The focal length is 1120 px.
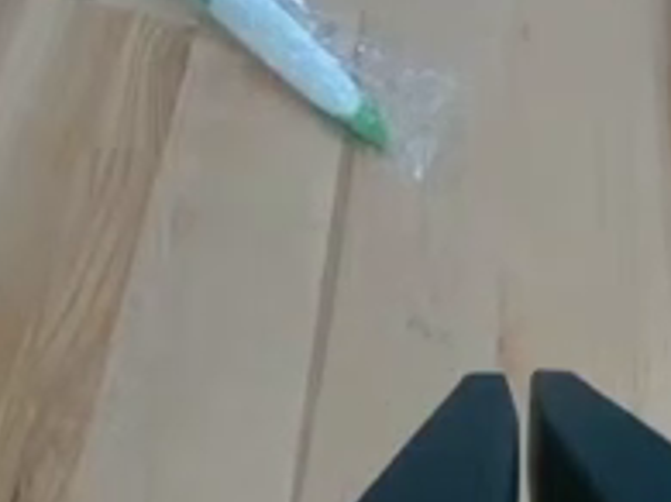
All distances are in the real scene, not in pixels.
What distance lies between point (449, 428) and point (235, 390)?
6.33 inches

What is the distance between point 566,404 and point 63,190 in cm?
19.3

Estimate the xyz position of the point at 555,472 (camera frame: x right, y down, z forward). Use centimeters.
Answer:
(1.8, 1.8, 8.8)

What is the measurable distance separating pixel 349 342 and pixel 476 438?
171 millimetres

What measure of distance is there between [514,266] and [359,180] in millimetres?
45

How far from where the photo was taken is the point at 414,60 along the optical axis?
312mm

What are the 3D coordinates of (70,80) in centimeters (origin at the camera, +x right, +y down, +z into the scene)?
(-6.6, -4.3, 28.5)

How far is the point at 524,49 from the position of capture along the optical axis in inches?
12.74

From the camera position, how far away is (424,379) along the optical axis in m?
0.258

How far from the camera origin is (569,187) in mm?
298

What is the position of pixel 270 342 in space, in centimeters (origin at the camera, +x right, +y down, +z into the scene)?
(-1.4, 2.0, 25.5)

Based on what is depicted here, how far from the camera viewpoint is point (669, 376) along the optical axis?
270 mm

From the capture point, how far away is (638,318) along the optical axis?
0.912 feet

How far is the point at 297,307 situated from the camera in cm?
26.2

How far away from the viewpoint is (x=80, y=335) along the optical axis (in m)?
0.248

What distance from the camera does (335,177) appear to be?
28.4 cm

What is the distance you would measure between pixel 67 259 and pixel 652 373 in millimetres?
141
